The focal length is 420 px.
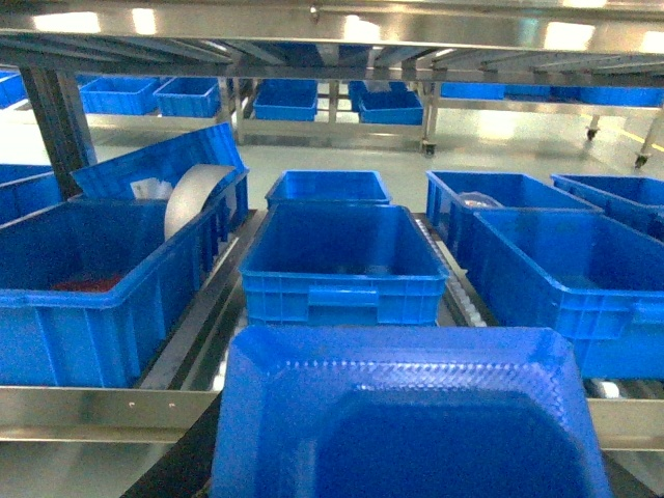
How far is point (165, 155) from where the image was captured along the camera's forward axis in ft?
3.251

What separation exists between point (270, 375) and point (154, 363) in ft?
2.222

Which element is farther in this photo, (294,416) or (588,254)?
(588,254)

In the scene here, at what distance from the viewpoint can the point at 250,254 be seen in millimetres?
681

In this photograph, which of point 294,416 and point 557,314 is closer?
point 294,416

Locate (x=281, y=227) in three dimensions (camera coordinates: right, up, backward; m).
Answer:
(-0.145, 0.077, -1.018)

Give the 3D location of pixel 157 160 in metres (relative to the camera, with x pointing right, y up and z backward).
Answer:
(-0.438, 0.236, -0.994)

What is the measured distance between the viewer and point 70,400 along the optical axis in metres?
0.581

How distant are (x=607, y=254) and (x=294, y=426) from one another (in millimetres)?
1087

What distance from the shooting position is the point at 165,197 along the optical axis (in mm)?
1009

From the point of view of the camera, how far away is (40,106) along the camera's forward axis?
105.2 centimetres

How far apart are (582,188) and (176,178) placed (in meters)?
1.168

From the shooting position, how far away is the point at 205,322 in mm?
763

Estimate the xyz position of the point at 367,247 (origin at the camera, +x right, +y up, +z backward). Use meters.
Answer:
(0.065, 0.030, -1.041)

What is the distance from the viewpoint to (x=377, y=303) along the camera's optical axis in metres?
0.626

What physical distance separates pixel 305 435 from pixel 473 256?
0.967 m

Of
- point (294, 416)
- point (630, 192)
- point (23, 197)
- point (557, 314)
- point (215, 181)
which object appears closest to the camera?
point (294, 416)

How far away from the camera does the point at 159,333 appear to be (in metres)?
0.693

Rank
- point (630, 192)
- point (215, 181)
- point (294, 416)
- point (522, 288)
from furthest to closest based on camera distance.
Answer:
point (630, 192), point (215, 181), point (522, 288), point (294, 416)

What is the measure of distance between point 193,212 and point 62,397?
456 millimetres

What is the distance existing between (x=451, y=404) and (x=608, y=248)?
1066 mm

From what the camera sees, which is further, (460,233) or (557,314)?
(460,233)

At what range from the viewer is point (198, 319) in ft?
2.514
